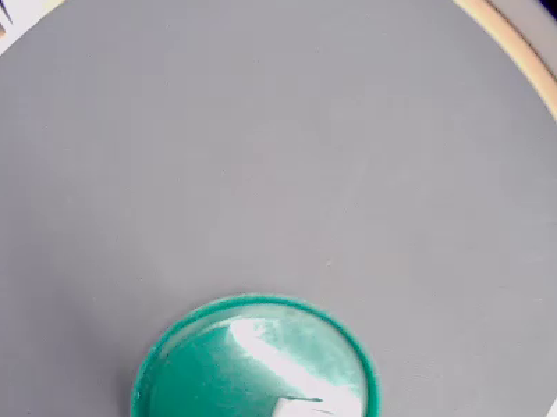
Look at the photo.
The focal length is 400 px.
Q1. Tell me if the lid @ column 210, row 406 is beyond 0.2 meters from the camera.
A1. No

